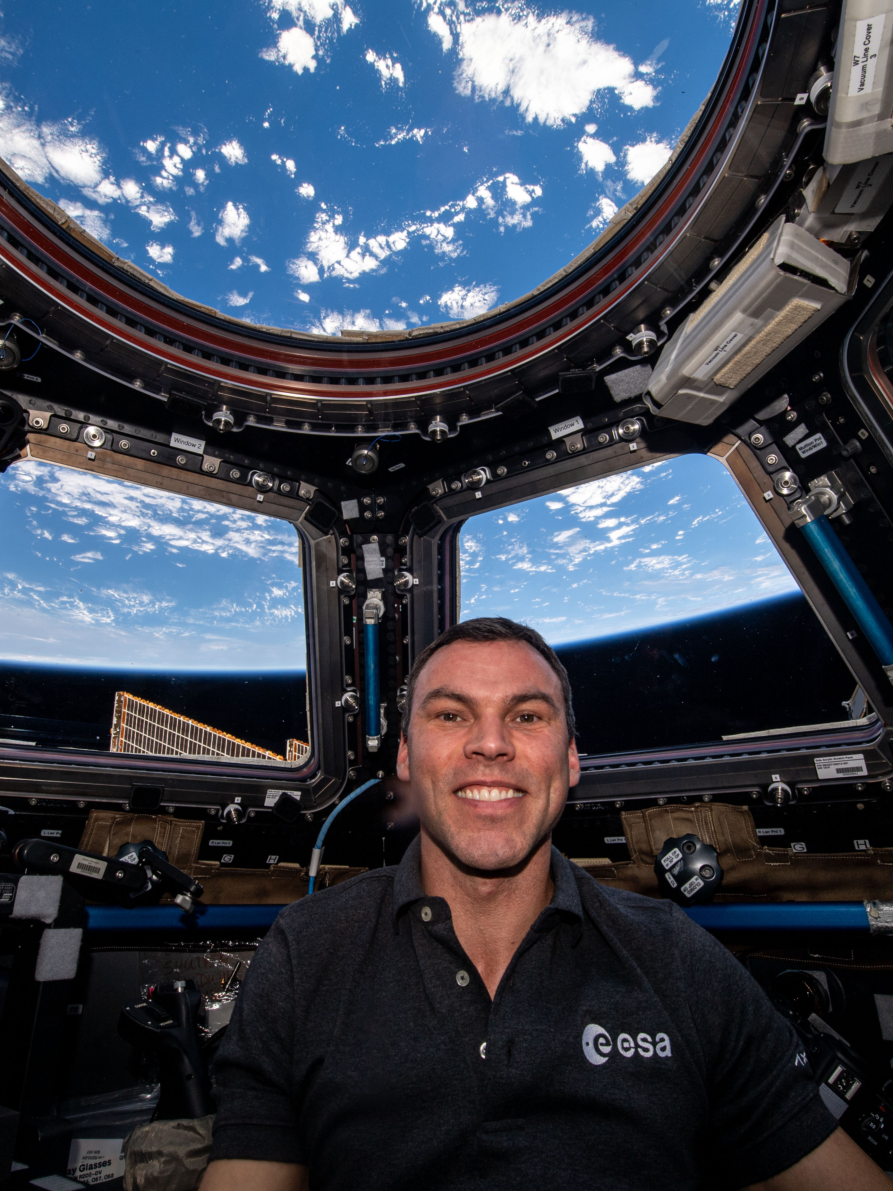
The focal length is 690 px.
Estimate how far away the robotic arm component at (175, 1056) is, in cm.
82.3
